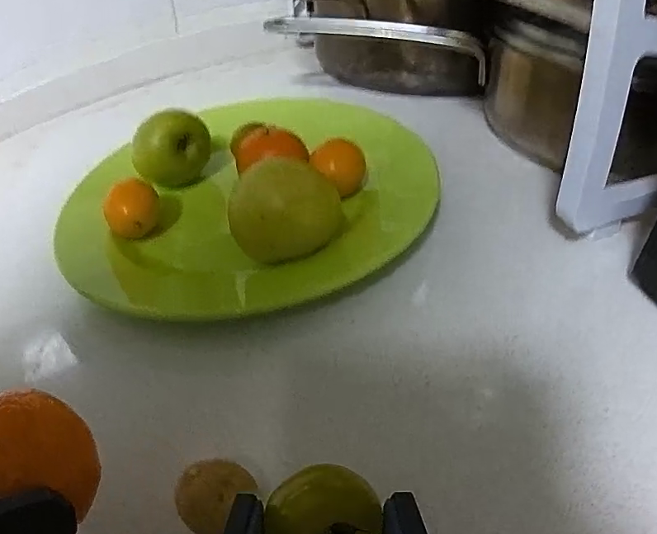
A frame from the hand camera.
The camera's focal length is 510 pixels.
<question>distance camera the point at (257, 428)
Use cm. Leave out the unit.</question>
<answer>18.4</answer>
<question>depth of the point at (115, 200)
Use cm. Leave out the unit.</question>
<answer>26.1</answer>
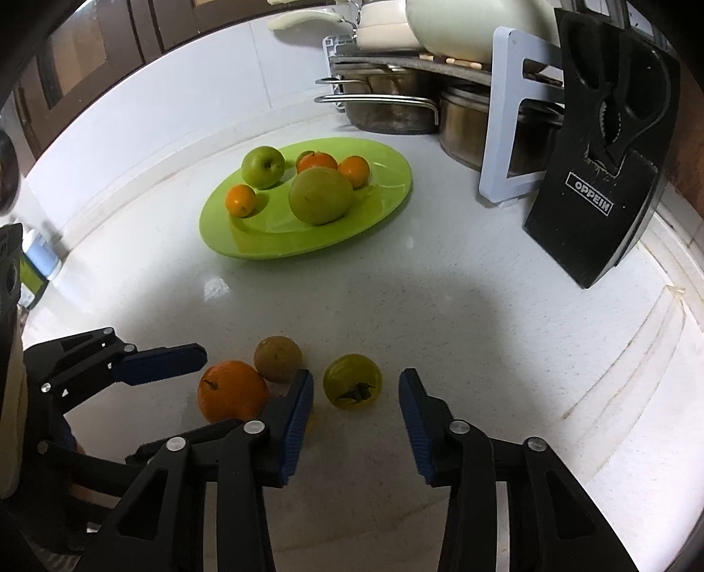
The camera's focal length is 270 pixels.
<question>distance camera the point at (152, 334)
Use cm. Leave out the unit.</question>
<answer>18.6</answer>
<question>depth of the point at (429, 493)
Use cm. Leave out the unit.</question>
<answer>10.9</answer>
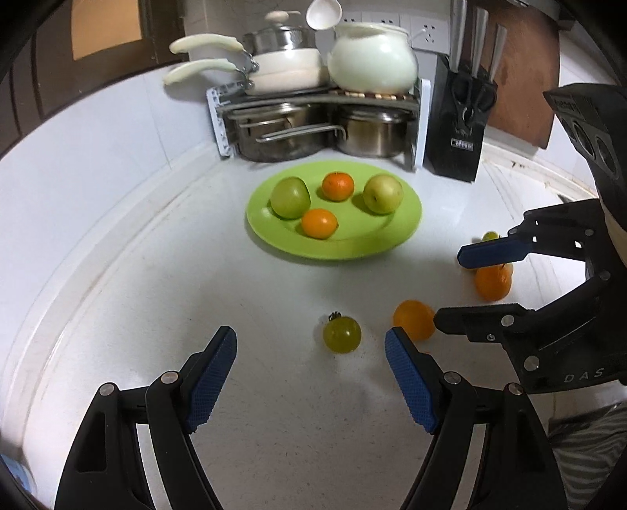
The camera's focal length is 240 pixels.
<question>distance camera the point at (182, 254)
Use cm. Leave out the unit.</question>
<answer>27.5</answer>
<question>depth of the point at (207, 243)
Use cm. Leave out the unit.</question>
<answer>28.4</answer>
